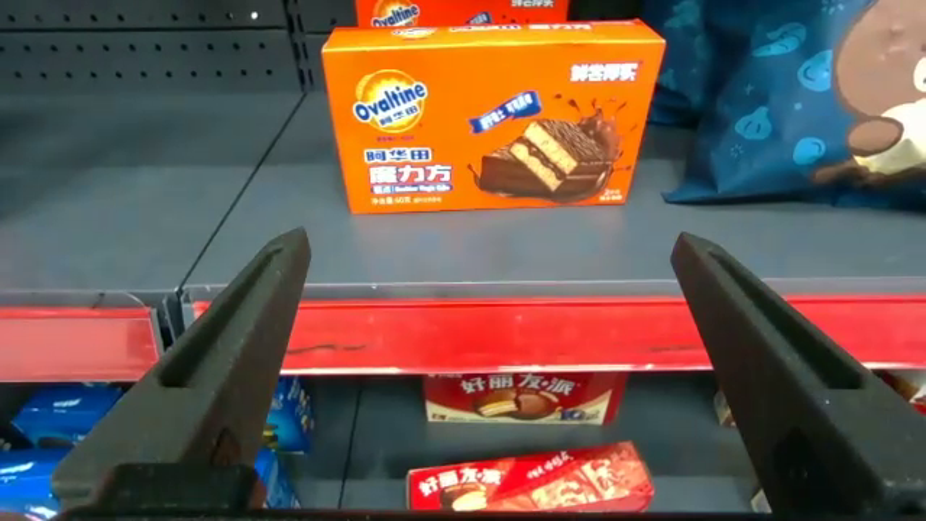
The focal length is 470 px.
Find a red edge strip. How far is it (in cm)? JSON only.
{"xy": [65, 345], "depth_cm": 25.1}
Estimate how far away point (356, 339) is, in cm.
25.2
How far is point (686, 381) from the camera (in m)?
0.69
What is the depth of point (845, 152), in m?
0.27
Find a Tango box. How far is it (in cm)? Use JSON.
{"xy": [583, 479], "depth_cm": 47.6}
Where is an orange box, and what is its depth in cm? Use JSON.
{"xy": [489, 113], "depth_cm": 26.7}
